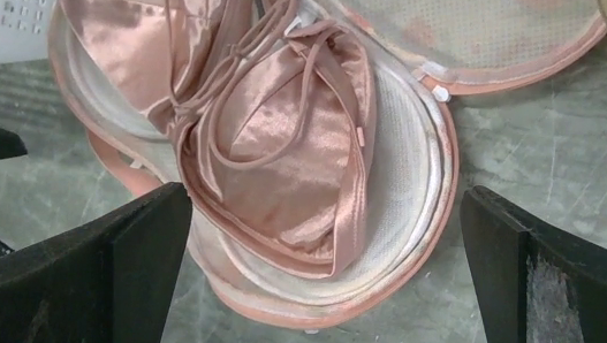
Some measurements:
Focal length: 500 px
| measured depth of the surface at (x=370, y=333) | 30.5 cm |
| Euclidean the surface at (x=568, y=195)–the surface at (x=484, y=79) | 7.4 cm |
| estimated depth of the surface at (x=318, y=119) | 26.8 cm |
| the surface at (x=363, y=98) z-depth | 26.9 cm |
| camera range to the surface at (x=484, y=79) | 25.9 cm |
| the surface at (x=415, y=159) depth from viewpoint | 26.4 cm |
